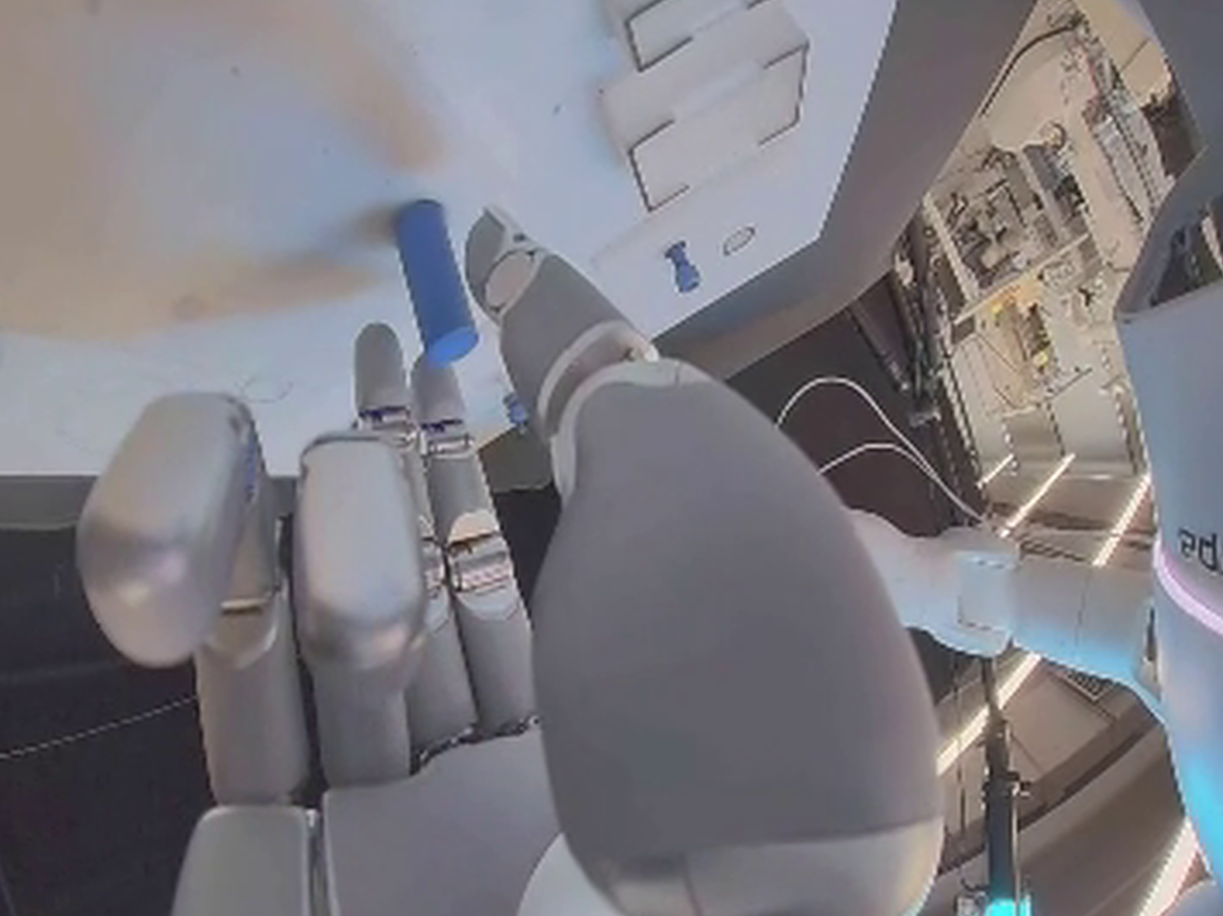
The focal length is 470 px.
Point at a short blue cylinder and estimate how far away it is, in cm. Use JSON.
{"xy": [422, 232], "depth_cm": 13.3}
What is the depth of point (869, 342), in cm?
69.0
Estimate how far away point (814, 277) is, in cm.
44.2
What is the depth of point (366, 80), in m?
0.10
